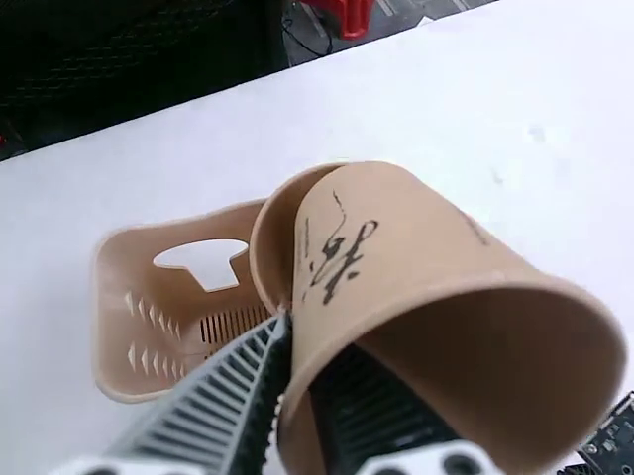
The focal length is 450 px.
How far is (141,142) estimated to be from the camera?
406 mm

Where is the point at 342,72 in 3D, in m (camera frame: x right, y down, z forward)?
(0.025, -0.162, 0.440)

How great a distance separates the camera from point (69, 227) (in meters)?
0.37

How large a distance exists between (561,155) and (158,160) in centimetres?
36.1

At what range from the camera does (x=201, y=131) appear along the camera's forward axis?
0.41 metres

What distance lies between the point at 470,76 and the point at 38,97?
572mm

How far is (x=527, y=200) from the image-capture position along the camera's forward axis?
1.274 ft

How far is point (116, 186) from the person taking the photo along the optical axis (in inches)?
15.30

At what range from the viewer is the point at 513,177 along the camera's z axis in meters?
0.40

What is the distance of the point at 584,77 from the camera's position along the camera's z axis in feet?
1.45

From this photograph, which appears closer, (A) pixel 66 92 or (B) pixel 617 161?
(B) pixel 617 161

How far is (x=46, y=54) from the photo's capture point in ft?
1.93

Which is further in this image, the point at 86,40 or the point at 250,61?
the point at 250,61

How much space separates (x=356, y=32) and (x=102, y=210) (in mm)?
1217

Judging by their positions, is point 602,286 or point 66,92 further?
point 66,92

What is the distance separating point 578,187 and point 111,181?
0.41m

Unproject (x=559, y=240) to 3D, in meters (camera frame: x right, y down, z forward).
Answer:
(0.201, 0.003, 0.374)

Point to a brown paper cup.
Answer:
(416, 286)
